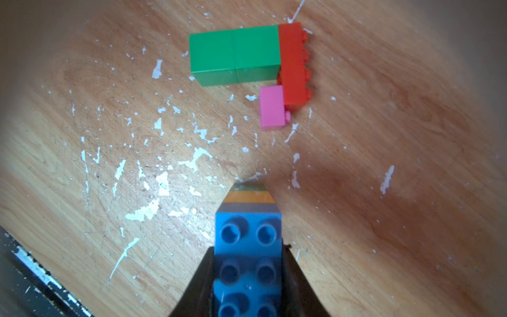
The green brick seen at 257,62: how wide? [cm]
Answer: 3.9
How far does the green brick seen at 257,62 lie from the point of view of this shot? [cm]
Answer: 15.1
